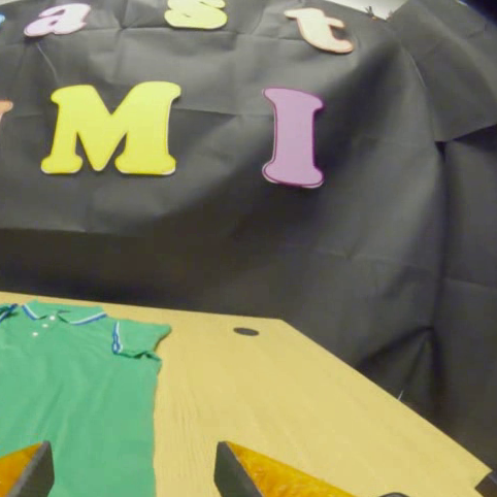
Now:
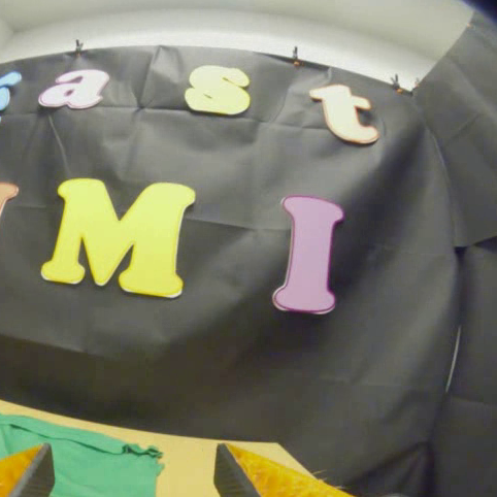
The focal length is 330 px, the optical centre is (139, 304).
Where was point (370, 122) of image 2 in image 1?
[344, 37]
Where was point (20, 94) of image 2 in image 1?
[4, 30]
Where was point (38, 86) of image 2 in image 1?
[22, 22]
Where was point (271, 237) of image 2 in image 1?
[256, 121]
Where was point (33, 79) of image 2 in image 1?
[16, 18]
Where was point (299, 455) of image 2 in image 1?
[305, 328]
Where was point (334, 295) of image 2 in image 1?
[321, 171]
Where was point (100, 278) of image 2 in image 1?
[98, 165]
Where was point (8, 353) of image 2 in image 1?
[16, 246]
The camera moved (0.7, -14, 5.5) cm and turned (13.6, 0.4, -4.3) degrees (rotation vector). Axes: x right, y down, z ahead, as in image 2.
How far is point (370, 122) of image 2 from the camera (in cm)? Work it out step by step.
In image 1: (344, 37)
Lens distortion: too large to triangulate
Estimated depth ≈ 67.6 cm
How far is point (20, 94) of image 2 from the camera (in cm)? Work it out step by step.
In image 1: (4, 30)
Lens distortion: too large to triangulate
Estimated depth ≈ 87.9 cm
